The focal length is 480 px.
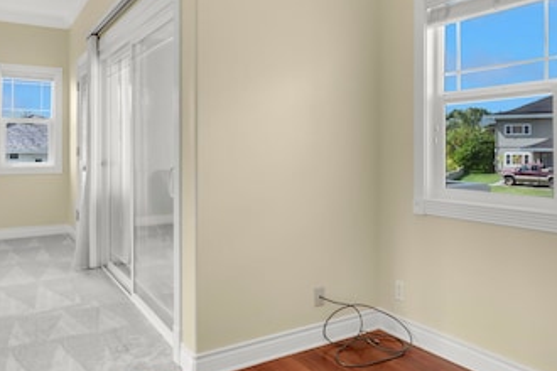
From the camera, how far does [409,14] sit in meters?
2.77

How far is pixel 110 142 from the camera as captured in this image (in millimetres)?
4515

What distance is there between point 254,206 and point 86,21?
3.73m

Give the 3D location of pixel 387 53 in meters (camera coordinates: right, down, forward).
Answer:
(0.70, -0.85, 2.96)

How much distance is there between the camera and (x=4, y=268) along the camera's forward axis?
4912 mm

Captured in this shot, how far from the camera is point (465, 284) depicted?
2.54 m

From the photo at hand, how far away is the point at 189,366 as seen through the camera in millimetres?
2597

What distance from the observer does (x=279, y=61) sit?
2694 mm

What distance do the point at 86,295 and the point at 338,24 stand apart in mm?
2849

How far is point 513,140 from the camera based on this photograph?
7.71ft

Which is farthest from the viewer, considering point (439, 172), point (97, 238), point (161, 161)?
point (97, 238)

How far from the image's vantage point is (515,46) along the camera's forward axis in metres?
2.31

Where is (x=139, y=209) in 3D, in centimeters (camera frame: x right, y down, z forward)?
(-103, 17, 379)

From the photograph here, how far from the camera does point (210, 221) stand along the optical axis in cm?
255

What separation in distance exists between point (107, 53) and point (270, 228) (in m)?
2.62

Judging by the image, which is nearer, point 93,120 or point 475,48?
point 475,48

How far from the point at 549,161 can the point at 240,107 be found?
1.59 metres

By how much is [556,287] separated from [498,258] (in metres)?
0.32

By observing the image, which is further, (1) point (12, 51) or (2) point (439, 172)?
(1) point (12, 51)

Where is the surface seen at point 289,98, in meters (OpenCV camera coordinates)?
(0.07, -0.50, 2.74)

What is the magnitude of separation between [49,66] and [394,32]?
5175 millimetres

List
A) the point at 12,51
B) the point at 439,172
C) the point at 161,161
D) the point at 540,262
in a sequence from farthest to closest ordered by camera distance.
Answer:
1. the point at 12,51
2. the point at 161,161
3. the point at 439,172
4. the point at 540,262
